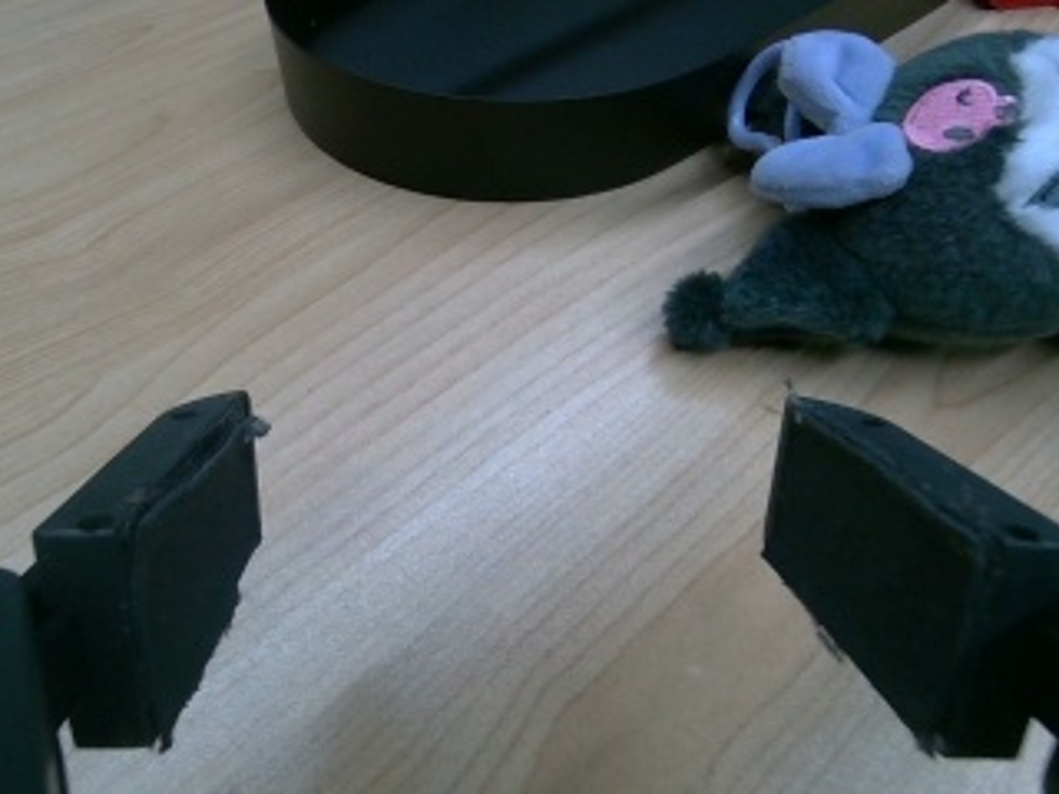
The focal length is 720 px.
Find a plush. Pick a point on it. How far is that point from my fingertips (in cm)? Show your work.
Where the fingertips would meet: pixel (505, 445), depth ≈ 11.4 cm
Plush: pixel (951, 163), depth ≈ 13.8 cm
Forward = object depth − fingertip depth = 13.8 − 11.4 = 2.4 cm
Right of the fingertips ≈ 8.8 cm
Down from the fingertips ≈ -5.3 cm
Total distance = √(forward² + right² + down²) = √(2.4² + 8.8² + (-5.3)²) = 10.5 cm
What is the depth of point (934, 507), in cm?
6.9
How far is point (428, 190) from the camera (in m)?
0.202
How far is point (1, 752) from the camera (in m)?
0.048
